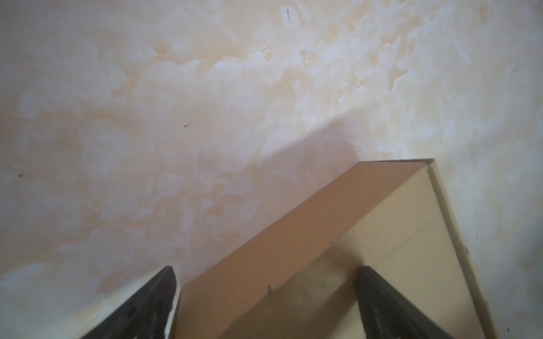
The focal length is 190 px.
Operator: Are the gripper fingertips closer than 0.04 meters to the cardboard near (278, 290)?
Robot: Yes.
